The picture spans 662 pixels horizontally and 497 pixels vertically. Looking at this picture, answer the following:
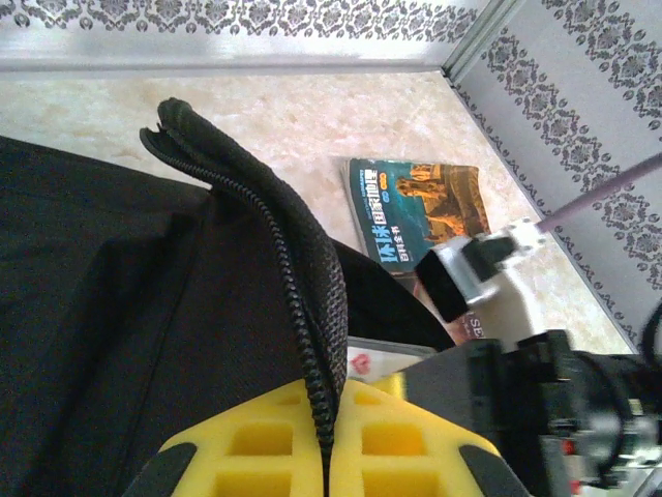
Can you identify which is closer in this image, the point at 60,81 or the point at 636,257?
the point at 60,81

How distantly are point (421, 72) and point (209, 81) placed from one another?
0.412m

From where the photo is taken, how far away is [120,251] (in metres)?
0.346

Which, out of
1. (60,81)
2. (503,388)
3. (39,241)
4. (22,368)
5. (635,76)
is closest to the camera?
(503,388)

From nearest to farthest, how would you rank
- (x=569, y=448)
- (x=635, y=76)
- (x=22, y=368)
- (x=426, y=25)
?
(x=569, y=448) < (x=22, y=368) < (x=635, y=76) < (x=426, y=25)

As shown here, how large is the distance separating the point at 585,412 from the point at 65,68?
1.912 feet

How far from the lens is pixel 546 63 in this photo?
700 mm

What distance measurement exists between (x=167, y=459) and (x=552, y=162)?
2.708 feet

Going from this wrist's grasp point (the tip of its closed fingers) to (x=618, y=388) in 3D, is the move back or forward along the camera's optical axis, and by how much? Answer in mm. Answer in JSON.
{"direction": "forward", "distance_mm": 95}

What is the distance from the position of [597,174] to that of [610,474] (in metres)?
0.635

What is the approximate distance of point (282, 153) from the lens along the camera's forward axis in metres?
0.532

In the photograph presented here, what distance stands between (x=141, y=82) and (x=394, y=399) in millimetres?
538

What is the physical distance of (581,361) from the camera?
200 millimetres

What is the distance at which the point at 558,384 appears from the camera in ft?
0.548

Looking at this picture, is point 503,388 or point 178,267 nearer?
point 503,388

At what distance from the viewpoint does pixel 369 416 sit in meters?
0.073

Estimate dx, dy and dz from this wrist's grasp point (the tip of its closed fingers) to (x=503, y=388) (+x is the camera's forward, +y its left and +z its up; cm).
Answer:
(9.4, -8.2, -2.9)

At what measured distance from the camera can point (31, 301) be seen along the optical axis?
30.5 cm

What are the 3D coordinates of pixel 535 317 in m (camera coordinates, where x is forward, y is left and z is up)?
(0.215, -0.113, -0.035)

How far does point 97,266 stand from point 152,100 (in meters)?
0.254

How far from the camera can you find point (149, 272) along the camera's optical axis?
35.3 cm

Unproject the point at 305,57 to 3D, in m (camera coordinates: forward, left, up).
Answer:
(0.640, 0.029, 0.307)

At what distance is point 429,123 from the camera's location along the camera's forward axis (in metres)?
0.689

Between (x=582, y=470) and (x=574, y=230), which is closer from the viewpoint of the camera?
(x=582, y=470)

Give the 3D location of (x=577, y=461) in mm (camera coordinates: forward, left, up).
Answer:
(164, -103, -85)

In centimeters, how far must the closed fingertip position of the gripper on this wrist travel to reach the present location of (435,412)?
10.6

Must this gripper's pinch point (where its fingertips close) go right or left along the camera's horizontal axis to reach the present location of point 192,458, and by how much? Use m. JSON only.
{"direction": "left", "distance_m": 0.020}
